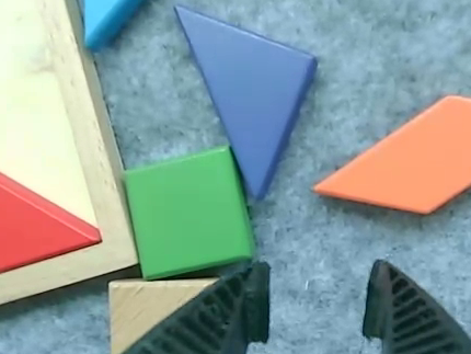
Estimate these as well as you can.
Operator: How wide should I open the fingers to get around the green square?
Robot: about 1.5 inches
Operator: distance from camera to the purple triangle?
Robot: about 6.1 inches
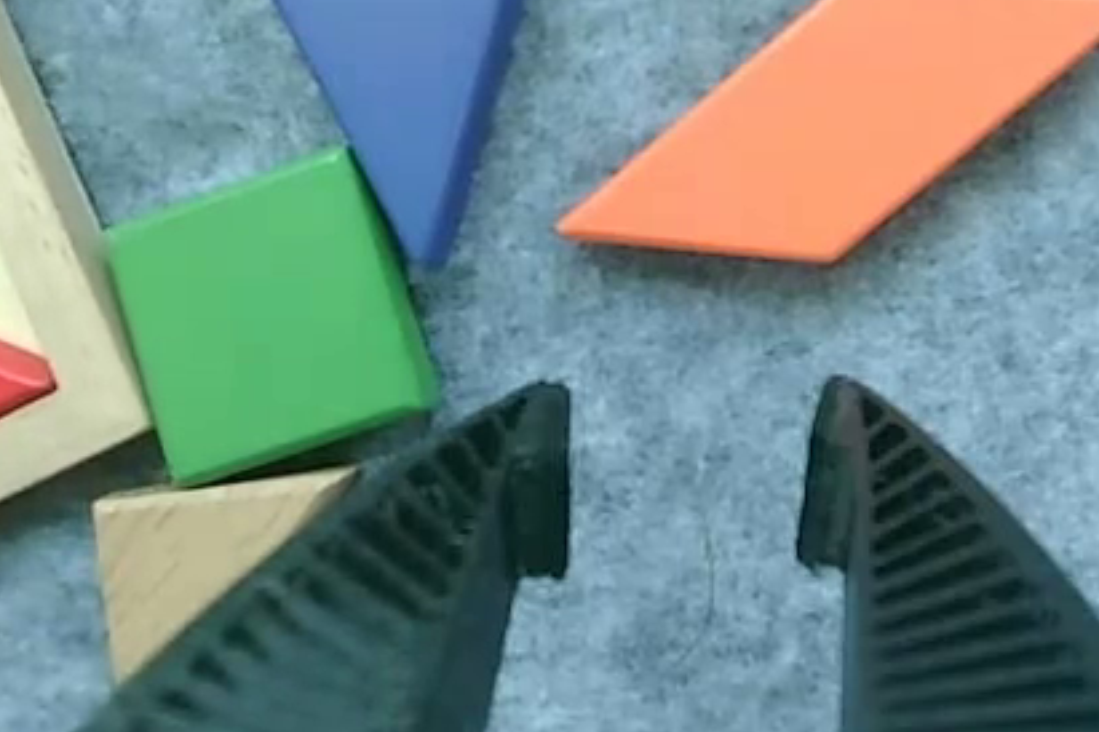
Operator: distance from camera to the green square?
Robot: about 6.2 inches
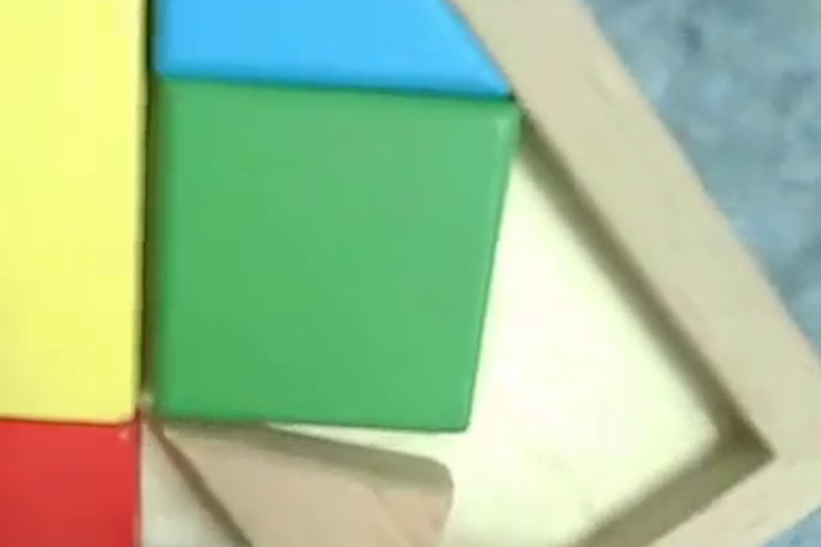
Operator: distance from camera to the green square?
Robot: about 4.0 inches
